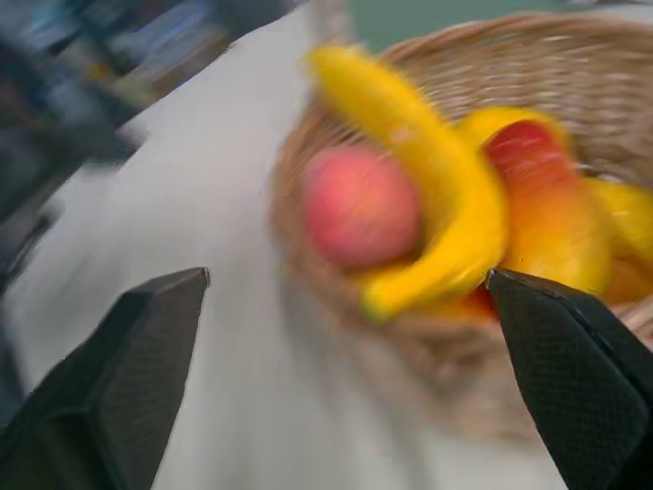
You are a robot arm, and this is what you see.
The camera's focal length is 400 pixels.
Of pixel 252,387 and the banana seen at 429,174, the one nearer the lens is the banana seen at 429,174.
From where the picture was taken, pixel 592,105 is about 0.236 metres away.
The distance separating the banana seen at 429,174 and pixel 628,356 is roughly 0.137 metres.
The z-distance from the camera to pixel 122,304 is 0.074 metres.
